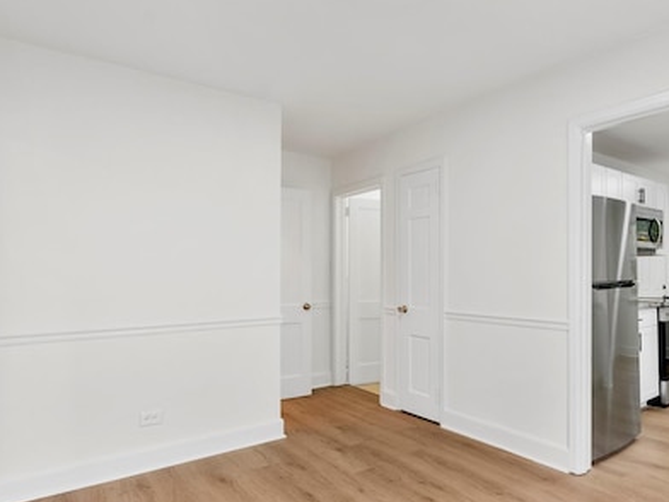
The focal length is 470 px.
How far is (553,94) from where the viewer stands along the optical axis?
9.61 ft

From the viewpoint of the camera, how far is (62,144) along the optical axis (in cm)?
292

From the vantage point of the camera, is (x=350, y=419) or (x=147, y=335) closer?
(x=147, y=335)

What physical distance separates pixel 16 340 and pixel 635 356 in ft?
13.1

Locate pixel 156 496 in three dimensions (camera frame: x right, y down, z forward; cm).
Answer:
(-98, 138, 270)

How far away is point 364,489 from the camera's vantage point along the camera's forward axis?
2657 mm

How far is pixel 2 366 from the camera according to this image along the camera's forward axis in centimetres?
270

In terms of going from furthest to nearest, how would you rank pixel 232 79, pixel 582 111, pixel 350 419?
1. pixel 350 419
2. pixel 232 79
3. pixel 582 111

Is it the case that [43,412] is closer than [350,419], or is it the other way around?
[43,412]

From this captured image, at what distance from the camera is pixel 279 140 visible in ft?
12.0

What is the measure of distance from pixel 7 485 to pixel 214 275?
1587 millimetres

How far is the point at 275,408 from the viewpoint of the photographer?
3.55 metres

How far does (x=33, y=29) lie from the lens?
2683mm

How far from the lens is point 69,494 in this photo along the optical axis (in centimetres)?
276

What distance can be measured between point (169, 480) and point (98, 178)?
6.12 ft

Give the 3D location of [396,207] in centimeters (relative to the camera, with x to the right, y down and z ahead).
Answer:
(58, -39, 427)

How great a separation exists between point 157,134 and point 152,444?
199 cm

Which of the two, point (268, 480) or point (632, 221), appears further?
point (632, 221)

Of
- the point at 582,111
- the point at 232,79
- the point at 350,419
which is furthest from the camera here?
the point at 350,419

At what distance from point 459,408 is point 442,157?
1983 millimetres

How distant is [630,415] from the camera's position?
10.4 feet

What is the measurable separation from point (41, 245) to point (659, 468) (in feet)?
12.9

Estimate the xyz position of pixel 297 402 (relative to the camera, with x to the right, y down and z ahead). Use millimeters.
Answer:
(-335, 1461, 4556)
